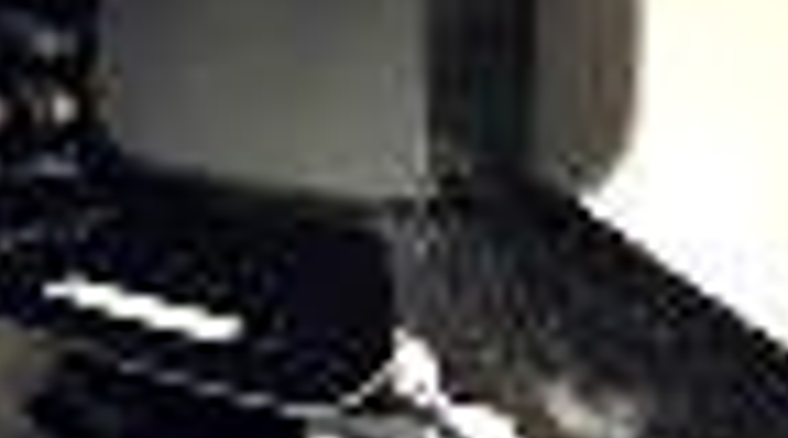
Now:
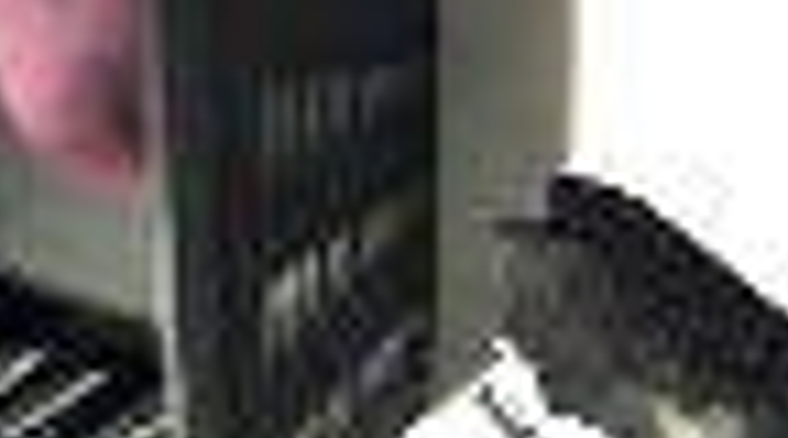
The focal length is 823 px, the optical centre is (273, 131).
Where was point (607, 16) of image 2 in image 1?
out of view
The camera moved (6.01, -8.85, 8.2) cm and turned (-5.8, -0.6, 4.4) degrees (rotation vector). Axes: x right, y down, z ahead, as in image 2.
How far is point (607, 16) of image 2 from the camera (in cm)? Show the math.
Same point in image 1: out of view, so can't triangulate
Depth ≈ 22.1 cm
